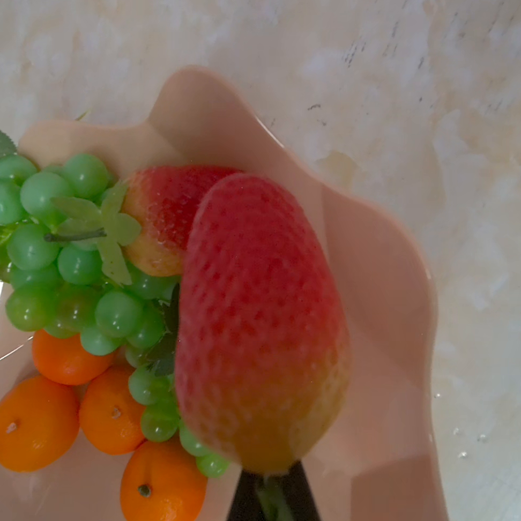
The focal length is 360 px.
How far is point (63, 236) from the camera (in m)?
0.15
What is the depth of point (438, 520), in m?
0.10
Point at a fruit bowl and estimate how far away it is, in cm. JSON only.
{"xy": [370, 467], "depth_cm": 14.0}
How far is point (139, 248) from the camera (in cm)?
13.7
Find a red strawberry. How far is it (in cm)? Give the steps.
Location: (166, 191)
Opposite edges: (133, 263), (187, 166)
Span in pixels = sqrt((187 - 133)^2 + (263 - 166)^2) = 111 px
Real span: about 4.1 cm
Depth = focal length * real span / span in pixels = 360 * 4.1 / 111 = 13.3 cm
